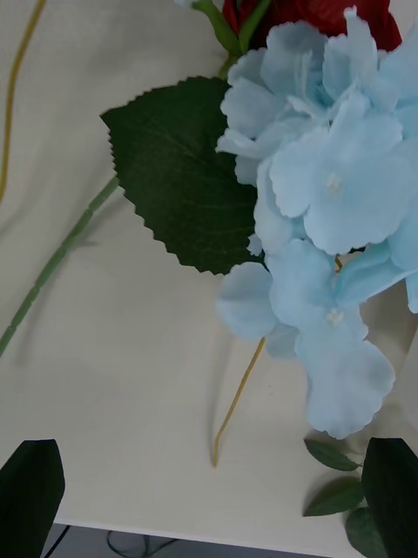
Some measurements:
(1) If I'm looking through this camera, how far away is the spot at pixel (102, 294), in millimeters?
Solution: Maybe 232 millimeters.
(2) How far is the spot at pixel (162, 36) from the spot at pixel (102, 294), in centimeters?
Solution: Approximately 15.8 centimeters.
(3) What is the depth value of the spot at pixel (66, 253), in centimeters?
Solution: The camera is 22.4 centimeters from the spot at pixel (66, 253).
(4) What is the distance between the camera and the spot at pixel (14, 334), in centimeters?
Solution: About 24.2 centimeters.
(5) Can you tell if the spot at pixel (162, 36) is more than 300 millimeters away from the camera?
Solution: no
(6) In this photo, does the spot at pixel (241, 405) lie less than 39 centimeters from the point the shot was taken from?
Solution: yes
